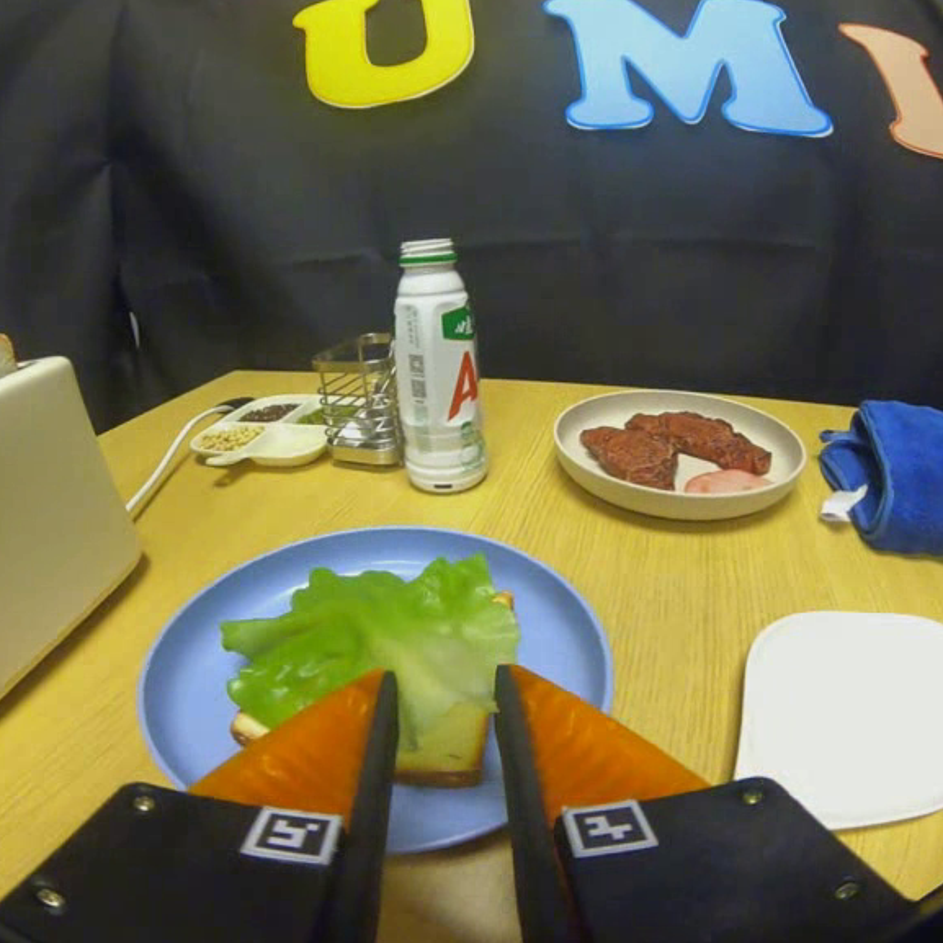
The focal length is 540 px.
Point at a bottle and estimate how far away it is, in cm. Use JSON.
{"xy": [438, 370], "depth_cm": 37.3}
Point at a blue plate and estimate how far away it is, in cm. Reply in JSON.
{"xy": [180, 672], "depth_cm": 20.2}
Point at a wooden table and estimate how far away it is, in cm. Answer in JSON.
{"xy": [654, 574], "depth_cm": 29.0}
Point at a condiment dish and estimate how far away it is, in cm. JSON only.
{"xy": [260, 433], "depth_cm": 51.0}
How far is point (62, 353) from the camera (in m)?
0.813
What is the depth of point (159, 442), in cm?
55.5
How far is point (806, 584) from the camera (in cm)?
25.5
